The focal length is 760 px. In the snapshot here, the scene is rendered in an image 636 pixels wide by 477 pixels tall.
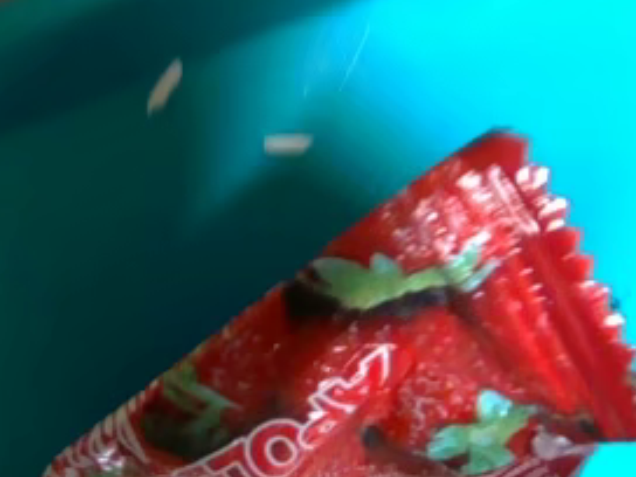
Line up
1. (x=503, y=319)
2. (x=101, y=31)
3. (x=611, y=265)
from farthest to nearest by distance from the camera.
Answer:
(x=611, y=265) > (x=101, y=31) > (x=503, y=319)

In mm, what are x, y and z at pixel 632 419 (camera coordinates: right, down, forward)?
(27, 16, 69)

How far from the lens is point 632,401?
2.70 inches

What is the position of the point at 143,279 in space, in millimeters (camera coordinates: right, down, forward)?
(-25, 6, 108)

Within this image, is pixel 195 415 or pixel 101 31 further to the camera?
pixel 101 31

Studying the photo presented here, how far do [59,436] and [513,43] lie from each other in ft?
0.286

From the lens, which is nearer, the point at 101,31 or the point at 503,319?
the point at 503,319

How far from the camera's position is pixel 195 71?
0.102m

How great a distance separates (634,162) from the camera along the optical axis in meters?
0.118

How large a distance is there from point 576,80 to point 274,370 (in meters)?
0.067

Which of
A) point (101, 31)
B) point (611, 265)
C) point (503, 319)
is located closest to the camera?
point (503, 319)

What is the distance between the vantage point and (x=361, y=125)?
10.8 cm

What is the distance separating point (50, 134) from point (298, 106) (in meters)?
0.034

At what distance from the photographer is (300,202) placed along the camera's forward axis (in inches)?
4.31

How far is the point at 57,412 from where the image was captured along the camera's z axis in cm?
11.1

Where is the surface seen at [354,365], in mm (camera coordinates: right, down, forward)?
(3, 12, 70)

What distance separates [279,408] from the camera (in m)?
0.072

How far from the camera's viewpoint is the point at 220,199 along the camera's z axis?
0.351ft

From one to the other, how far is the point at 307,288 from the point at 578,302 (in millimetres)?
22

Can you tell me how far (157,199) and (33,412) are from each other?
1.50 inches

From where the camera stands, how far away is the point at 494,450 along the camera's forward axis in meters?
0.078

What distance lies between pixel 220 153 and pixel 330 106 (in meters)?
0.016

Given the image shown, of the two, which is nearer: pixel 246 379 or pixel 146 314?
pixel 246 379
